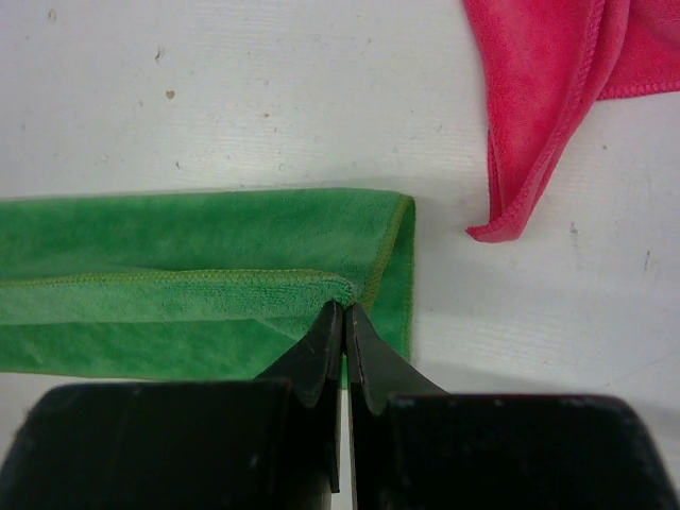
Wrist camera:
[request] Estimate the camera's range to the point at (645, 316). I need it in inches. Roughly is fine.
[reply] About 9 inches.
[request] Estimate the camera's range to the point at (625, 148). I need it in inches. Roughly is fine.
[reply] About 9 inches.
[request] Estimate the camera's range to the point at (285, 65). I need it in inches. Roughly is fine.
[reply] About 10 inches.
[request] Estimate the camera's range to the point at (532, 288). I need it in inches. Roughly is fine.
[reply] About 10 inches.
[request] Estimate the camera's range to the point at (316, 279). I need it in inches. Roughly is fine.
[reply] About 6 inches.
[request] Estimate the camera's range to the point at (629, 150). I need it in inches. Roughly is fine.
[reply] About 9 inches.
